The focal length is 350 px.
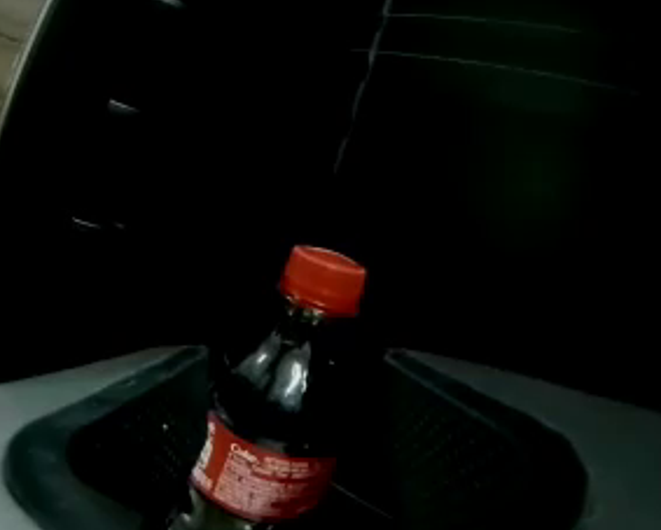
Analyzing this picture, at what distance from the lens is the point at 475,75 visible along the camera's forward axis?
0.307 metres

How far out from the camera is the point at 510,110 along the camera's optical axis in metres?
0.296

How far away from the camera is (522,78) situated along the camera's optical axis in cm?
28.6

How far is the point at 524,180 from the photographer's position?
0.296m

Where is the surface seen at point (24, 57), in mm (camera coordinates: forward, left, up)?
(110, 142, 88)

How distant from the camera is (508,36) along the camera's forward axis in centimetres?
28.7

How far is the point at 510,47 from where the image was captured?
28.7 cm

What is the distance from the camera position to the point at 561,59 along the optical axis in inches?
10.47

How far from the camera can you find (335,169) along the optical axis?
0.382m

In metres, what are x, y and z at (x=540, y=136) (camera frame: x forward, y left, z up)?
(0.285, -0.193, 0.107)

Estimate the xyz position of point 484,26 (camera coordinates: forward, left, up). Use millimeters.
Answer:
(297, -165, 233)

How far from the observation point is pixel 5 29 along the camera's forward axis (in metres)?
0.403
